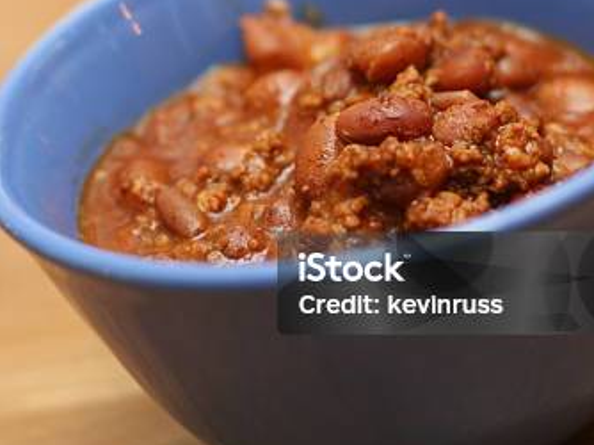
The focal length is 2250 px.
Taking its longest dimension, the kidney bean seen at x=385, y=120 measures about 0.7 in.
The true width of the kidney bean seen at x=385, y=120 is 0.3 in.
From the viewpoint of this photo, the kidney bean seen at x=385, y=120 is 15.5 in away.
